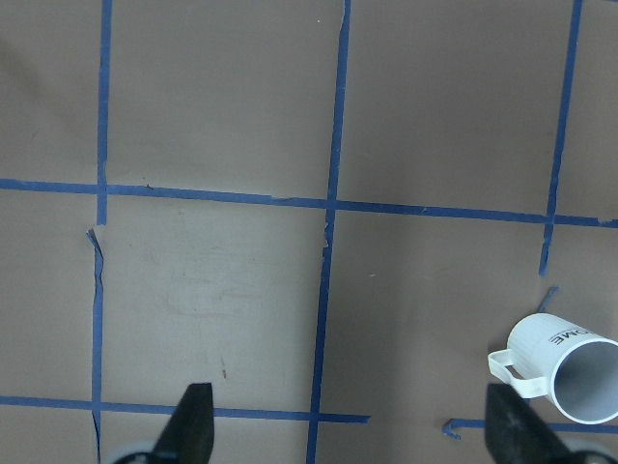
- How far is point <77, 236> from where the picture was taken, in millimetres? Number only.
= 476
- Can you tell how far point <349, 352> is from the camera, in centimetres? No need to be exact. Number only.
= 50
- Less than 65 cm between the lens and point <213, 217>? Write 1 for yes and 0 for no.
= 1
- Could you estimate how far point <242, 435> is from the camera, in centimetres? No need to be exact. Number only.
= 51
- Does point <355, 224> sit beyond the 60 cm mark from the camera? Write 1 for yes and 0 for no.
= 0
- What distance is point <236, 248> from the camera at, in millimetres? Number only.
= 483
